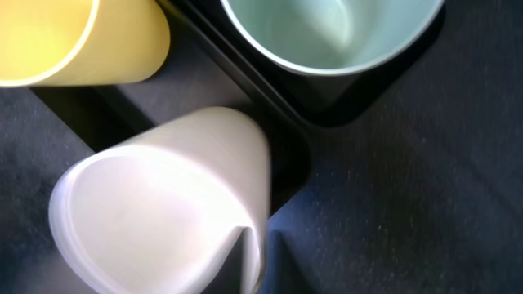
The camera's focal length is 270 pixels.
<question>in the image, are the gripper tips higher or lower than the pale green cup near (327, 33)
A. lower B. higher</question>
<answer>A</answer>
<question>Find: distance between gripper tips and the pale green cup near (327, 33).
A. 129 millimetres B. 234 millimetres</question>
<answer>A</answer>
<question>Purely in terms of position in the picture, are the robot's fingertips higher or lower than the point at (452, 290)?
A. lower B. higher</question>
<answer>B</answer>
